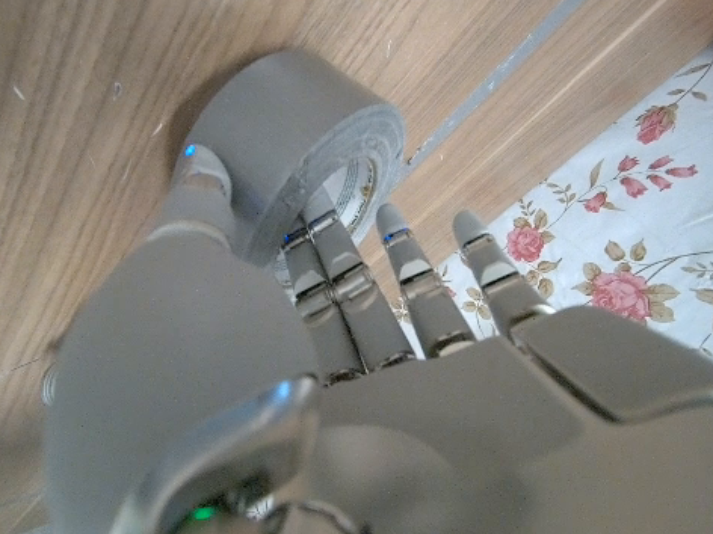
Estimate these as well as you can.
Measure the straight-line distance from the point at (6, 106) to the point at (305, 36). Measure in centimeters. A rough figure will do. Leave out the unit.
14
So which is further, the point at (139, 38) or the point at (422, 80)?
point at (422, 80)
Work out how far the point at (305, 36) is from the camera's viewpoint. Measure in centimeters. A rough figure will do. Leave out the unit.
18
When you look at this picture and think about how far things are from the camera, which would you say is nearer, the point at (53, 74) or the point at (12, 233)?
point at (53, 74)
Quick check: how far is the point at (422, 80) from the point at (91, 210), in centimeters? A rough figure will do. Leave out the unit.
23
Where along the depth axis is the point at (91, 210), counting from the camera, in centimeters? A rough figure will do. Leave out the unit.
19
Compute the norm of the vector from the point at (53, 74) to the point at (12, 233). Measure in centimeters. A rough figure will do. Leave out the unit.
9
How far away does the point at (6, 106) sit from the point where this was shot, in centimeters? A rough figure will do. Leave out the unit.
13
